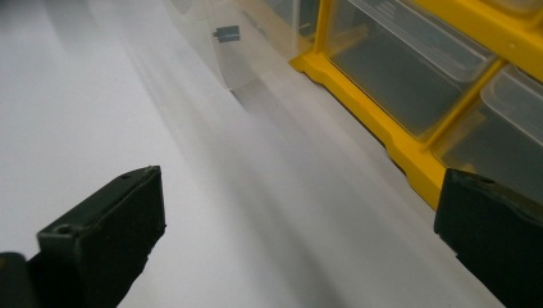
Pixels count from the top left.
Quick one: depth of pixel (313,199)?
8.1 in.
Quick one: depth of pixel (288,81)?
10.4 in.
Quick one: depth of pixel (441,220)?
3.5 in.
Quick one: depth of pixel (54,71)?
11.0 in.
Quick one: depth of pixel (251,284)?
7.0 in.
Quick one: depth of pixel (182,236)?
7.7 in.
